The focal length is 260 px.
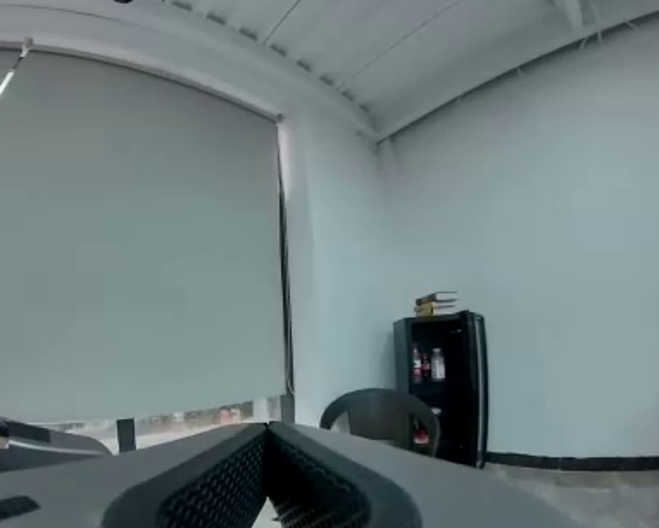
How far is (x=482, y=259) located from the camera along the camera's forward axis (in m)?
1.915

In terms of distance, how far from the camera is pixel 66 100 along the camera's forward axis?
2.737ft

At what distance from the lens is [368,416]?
127.7 cm

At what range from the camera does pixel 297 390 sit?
1.432 meters

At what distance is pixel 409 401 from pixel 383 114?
8.062ft

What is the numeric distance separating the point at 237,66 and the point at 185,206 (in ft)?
3.665

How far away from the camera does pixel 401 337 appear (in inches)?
64.45

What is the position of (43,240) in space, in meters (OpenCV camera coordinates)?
(-1.171, -0.145, 0.691)

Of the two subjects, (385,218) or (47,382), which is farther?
(385,218)

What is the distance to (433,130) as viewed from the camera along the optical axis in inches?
90.70

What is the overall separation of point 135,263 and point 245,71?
1.524m

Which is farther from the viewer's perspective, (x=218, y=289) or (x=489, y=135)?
(x=489, y=135)

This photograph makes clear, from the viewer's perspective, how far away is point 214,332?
1196mm

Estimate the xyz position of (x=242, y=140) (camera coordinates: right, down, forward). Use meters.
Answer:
(-0.562, -0.864, 1.658)

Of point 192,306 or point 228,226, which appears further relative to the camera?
point 228,226

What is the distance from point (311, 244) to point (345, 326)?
544mm

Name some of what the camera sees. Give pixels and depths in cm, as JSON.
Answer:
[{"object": "black cabinet", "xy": [440, 383], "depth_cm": 148.5}]

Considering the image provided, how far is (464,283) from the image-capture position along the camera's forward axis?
77.51 inches
